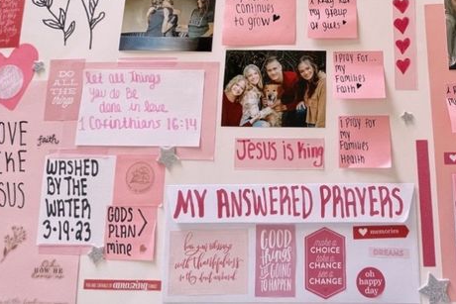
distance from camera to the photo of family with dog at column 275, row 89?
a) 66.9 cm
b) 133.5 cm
a
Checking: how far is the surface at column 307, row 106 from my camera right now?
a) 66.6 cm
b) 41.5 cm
a
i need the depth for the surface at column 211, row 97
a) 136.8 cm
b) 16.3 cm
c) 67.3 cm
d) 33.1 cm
c
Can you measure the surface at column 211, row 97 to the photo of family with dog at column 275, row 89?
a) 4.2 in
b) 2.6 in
b
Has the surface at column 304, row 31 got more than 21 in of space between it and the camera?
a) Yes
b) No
a
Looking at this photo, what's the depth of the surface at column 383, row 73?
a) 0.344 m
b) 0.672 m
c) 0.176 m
b
